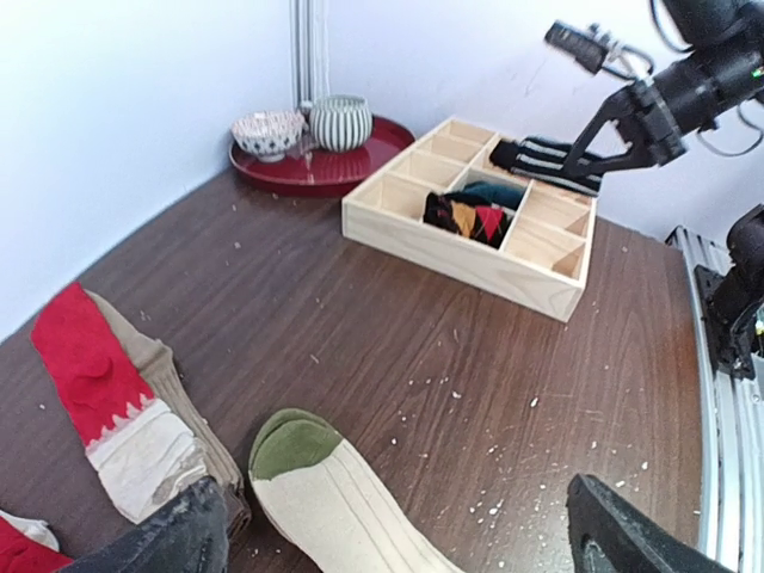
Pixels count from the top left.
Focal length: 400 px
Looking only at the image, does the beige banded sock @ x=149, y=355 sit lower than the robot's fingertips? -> no
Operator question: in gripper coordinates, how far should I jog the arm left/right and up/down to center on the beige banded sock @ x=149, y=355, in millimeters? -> 208 millimeters left and 80 millimeters down
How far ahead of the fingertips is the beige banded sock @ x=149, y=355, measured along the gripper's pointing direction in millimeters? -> 180 millimeters
